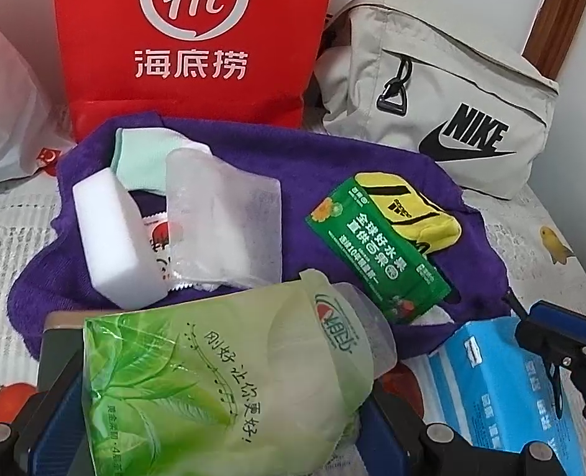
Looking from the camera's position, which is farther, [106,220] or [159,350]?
[106,220]

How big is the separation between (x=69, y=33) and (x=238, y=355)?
11.69 inches

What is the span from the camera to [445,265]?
0.333 m

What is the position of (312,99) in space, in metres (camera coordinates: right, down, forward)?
(0.029, -0.170, 0.453)

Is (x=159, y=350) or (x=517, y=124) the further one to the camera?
(x=517, y=124)

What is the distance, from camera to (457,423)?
0.743 ft

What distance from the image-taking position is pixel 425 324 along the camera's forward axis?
0.259 m

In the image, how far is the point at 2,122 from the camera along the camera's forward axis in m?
0.230

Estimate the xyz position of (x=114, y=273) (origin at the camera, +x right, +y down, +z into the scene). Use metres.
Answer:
(-0.095, 0.019, 0.187)

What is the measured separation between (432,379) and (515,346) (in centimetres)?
6.9

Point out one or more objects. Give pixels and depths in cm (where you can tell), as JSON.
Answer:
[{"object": "grey Nike bag", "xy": [442, 98], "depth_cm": 36.9}, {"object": "green sachet", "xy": [379, 253], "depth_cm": 28.5}, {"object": "green tissue pack", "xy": [219, 389], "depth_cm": 8.8}, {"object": "purple towel", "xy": [348, 161], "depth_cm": 37.8}, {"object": "clear pouch", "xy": [225, 222]}, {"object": "yellow sock", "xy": [417, 204], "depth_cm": 34.0}]

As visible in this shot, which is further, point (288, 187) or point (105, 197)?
point (288, 187)

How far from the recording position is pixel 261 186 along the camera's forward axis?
11.27 inches

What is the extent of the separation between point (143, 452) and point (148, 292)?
0.136 meters

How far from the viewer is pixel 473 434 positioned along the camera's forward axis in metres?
0.207

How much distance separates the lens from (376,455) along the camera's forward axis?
3.31 inches

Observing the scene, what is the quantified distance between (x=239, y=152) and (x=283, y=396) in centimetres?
28.9

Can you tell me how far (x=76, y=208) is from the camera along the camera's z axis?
20.9 centimetres
